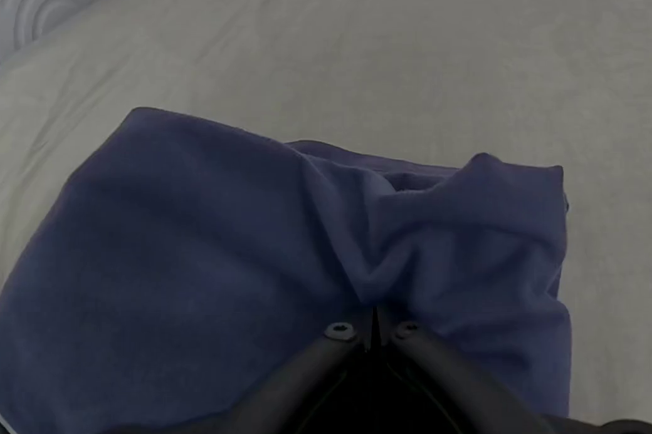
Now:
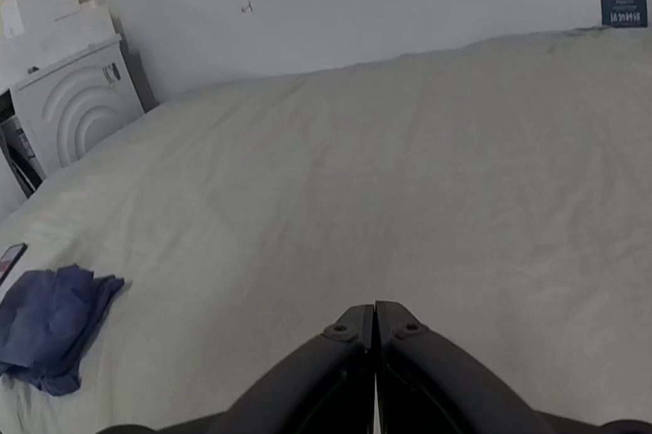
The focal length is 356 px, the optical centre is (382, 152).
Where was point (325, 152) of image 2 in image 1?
out of view
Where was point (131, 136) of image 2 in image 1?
[88, 14]
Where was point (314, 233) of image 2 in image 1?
[259, 41]
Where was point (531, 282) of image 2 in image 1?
[510, 75]
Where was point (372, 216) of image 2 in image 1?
[326, 25]
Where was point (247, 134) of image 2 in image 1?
out of view
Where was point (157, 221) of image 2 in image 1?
[98, 62]
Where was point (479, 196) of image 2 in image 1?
[450, 11]
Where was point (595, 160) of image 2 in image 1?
[579, 1]
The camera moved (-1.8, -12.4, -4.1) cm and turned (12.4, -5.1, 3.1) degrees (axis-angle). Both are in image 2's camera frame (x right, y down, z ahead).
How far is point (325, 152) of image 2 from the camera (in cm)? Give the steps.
In image 1: out of view, so can't triangulate
Estimated depth ≈ 57.5 cm
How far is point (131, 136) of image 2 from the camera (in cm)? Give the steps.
In image 1: (88, 14)
Lens distortion: too large to triangulate
Estimated depth ≈ 90.4 cm
